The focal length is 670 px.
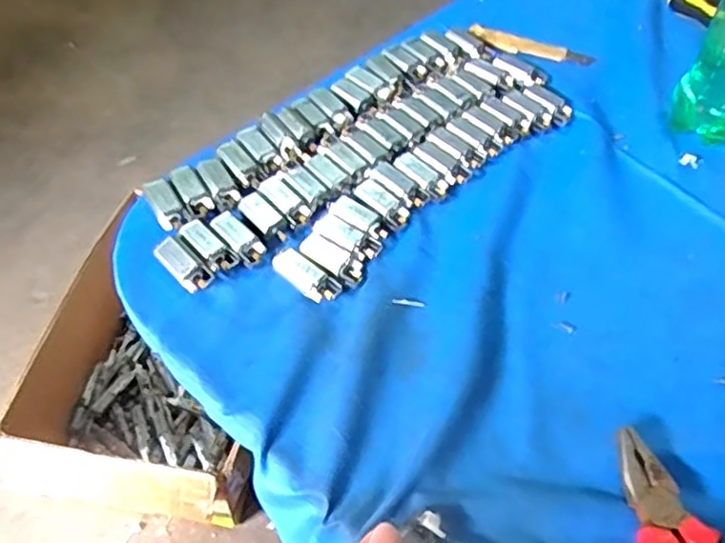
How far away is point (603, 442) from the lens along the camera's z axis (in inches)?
15.48

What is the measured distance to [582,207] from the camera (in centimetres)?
50.1

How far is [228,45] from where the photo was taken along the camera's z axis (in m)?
1.602

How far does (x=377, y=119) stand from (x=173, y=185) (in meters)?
0.167

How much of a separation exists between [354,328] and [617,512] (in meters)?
0.183

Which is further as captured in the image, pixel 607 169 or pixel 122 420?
pixel 122 420

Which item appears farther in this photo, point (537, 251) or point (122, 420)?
point (122, 420)

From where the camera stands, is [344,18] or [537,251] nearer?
[537,251]

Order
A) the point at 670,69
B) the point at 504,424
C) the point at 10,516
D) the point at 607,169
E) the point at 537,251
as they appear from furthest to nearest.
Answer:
the point at 10,516 > the point at 670,69 > the point at 607,169 > the point at 537,251 > the point at 504,424

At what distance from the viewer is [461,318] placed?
1.420 feet

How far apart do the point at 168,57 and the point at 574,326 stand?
4.532 ft

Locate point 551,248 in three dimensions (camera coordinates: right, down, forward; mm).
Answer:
(134, -17, 477)

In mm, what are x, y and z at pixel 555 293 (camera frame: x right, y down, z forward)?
(130, 15, 454)

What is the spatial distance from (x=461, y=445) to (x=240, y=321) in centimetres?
15.7

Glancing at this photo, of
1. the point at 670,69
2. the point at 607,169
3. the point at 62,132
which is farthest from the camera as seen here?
the point at 62,132

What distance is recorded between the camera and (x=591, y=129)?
55.0 cm

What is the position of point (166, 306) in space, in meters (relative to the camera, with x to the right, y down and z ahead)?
(-0.125, 0.022, 0.432)

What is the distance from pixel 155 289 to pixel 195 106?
1.189 m

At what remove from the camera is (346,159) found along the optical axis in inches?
19.88

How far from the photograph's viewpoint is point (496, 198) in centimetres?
49.7

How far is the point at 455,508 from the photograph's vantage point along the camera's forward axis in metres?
0.366

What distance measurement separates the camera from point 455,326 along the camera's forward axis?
0.429 meters

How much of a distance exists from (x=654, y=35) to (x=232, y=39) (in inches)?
46.59
